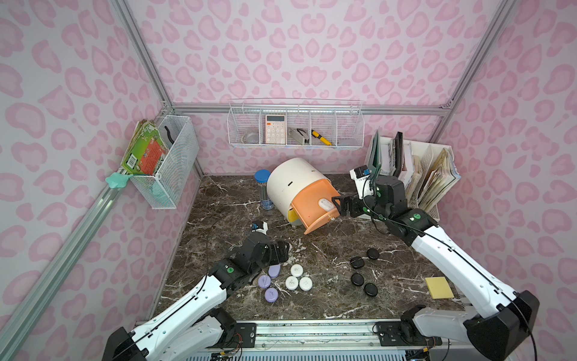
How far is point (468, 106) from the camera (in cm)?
89.9
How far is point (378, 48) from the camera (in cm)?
82.1
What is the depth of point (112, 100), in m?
0.70
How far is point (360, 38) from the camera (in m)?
0.80
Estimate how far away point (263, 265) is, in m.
0.66
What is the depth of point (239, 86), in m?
0.92
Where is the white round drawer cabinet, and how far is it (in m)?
(287, 177), 0.931 m
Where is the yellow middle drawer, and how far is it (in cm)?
(292, 216), 88.1 cm
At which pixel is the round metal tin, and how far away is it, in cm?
(250, 137), 95.9 cm
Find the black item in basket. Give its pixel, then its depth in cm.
(168, 131), 90.0 cm
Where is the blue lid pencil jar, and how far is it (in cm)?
(261, 176), 94.2 cm
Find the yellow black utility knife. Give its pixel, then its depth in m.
(316, 134), 1.004 m
